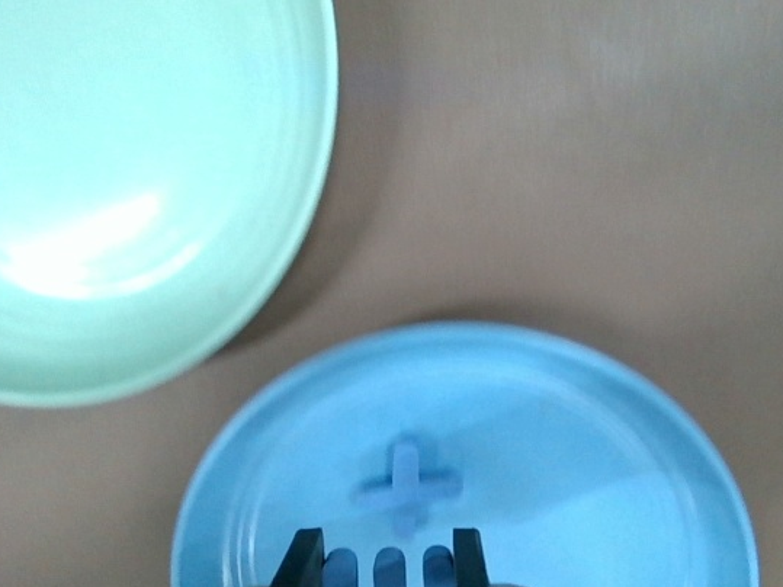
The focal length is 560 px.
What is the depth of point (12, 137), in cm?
18.2
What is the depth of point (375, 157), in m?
0.18
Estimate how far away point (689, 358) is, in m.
0.20
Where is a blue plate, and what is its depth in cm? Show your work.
Position in the image: (413, 435)
Endpoints: (180, 518), (741, 499)
Size in pixels = sqrt((741 - 180)**2 + (518 - 499)**2) = 561 px
Physical size ~ 18.5 cm
Depth = focal length * physical size / size in pixels = 560 * 18.5 / 561 = 18.5 cm
